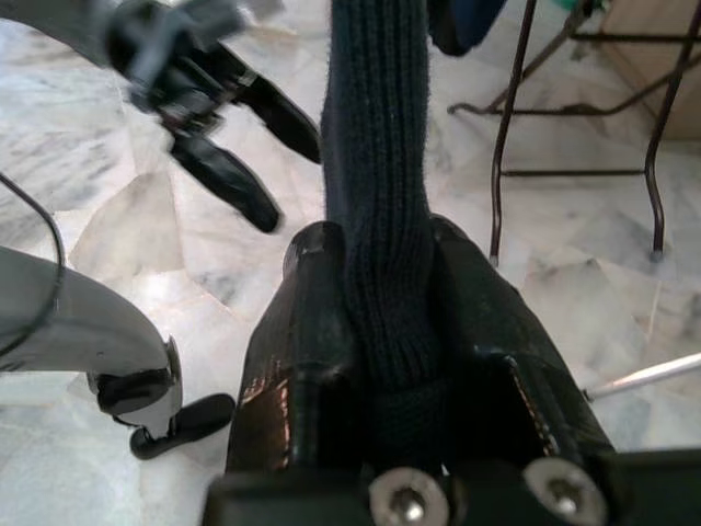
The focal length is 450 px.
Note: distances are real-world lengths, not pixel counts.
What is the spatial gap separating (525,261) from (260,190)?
3.092 feet

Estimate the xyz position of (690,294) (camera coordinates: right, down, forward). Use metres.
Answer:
(0.816, 0.089, 1.053)

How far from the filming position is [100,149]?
43.59 inches

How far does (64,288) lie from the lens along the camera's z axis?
0.342 meters

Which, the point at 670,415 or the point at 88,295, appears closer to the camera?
the point at 88,295

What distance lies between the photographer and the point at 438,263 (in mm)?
73

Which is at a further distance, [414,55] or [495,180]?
[495,180]

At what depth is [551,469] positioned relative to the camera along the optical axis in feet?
0.201

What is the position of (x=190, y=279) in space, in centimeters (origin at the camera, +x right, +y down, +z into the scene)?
(-33.7, 4.8, 92.1)

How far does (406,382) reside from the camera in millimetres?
63

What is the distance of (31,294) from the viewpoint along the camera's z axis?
31.8cm

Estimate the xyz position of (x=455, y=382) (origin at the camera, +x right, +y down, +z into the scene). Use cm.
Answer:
(1.5, 1.8, 6.2)

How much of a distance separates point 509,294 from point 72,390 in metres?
0.943

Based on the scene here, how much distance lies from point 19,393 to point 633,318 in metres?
1.273

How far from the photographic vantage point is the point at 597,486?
60 millimetres

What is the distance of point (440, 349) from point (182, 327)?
0.876m

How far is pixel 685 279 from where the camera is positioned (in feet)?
3.534

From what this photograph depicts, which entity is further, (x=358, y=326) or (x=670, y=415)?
(x=670, y=415)

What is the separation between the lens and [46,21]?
258 mm

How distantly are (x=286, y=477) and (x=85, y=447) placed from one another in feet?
2.912

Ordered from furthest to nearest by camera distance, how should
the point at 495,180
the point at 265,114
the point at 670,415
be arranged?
the point at 495,180
the point at 670,415
the point at 265,114

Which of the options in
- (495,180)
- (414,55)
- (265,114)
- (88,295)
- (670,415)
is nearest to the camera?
(414,55)

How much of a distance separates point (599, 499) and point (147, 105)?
0.277 meters
